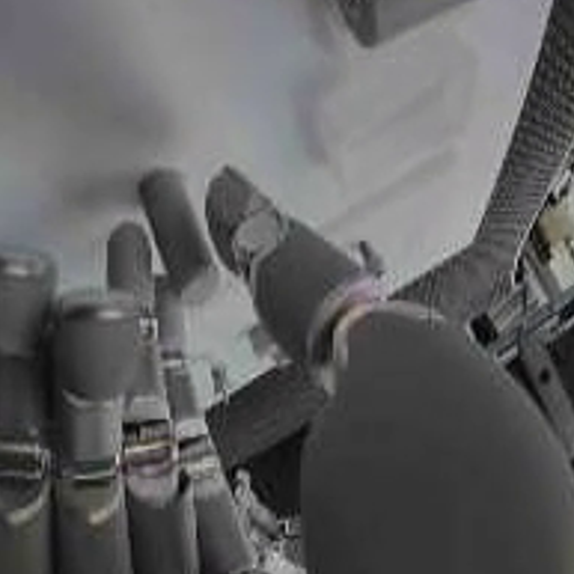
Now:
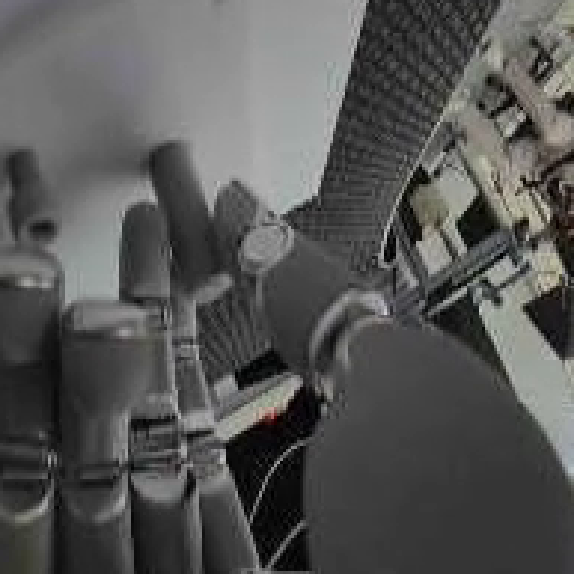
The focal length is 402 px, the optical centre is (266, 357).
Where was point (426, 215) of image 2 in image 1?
[553, 233]
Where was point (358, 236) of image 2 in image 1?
[495, 263]
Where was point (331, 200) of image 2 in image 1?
[480, 242]
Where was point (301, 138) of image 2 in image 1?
[468, 214]
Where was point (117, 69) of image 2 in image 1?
[403, 202]
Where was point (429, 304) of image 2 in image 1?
[559, 321]
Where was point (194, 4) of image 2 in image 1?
[435, 175]
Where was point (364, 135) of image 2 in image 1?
[501, 203]
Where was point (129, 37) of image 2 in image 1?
[411, 190]
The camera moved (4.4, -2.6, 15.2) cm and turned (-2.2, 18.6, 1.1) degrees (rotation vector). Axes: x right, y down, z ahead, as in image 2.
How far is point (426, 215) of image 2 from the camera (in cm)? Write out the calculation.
Same point in image 1: (553, 233)
Lens distortion: too large to triangulate
Estimated depth ≈ 124.5 cm
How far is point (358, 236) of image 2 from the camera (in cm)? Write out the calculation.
Same point in image 1: (495, 263)
Lens distortion: too large to triangulate
Estimated depth ≈ 37.9 cm
